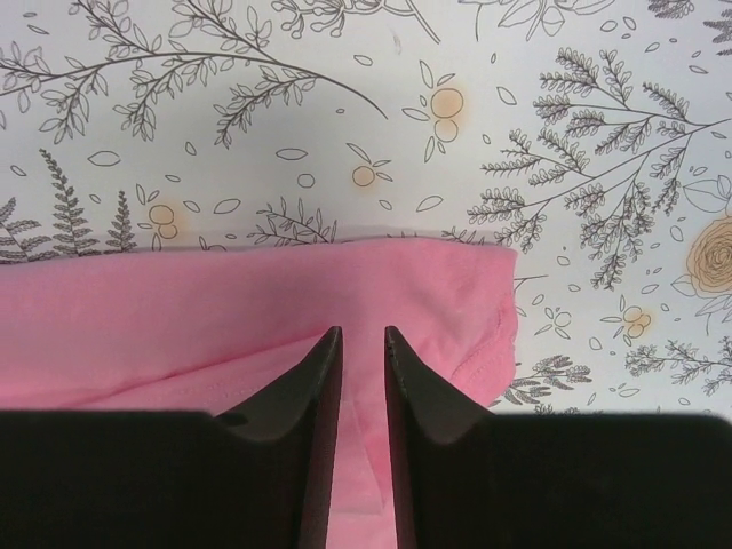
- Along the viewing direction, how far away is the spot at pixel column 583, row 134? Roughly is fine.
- 18cm
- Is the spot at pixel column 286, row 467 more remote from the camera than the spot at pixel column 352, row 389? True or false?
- false
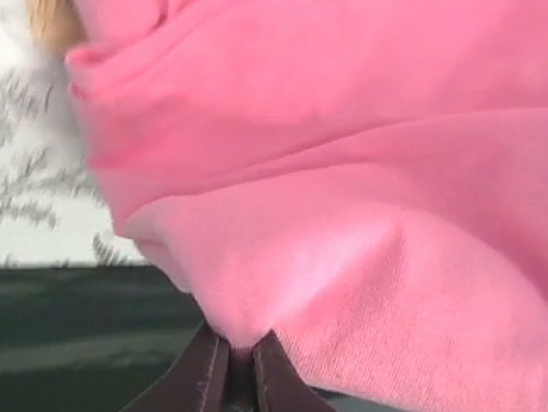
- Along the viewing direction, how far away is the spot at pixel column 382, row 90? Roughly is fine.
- 23cm
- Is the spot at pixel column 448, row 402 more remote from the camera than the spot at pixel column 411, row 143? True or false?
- false
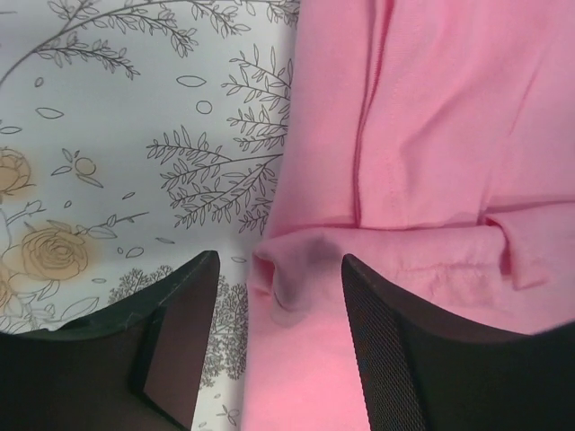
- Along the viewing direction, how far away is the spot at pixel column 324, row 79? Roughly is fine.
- 15cm
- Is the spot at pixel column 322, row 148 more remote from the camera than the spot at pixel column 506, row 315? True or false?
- false
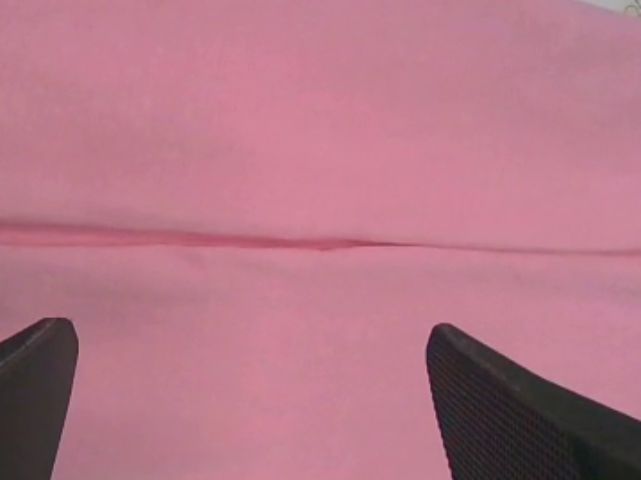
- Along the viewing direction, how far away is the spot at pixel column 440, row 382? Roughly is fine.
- 14cm
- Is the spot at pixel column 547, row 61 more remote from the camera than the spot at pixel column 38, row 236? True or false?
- true
